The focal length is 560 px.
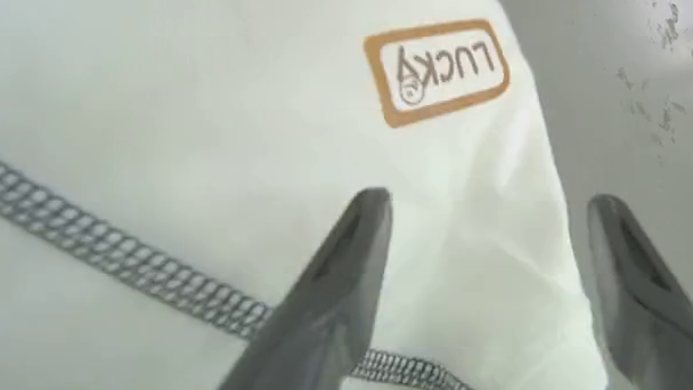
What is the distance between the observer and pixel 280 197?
0.501 feet

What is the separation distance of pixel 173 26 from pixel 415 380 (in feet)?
0.383

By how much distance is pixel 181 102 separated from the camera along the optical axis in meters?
0.143

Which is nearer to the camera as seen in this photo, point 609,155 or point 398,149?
point 398,149

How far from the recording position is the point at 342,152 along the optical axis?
162 millimetres

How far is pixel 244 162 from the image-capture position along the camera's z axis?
0.493ft

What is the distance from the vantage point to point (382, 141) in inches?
6.57

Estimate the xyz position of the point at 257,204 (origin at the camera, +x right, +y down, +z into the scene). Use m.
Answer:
(-0.021, 0.002, 0.149)

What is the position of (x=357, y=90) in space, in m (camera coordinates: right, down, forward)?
(0.003, -0.030, 0.165)

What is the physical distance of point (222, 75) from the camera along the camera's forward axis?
0.492ft

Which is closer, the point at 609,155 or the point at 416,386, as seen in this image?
the point at 416,386

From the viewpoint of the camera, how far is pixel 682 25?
0.897 metres

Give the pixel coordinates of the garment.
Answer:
(21,86)

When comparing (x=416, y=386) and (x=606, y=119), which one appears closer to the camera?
(x=416, y=386)

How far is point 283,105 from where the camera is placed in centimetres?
15.6

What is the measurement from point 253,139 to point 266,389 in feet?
0.290

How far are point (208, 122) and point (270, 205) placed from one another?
0.026 meters

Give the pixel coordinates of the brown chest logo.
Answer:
[434,72]

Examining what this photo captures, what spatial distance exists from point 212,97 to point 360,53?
4.4 cm
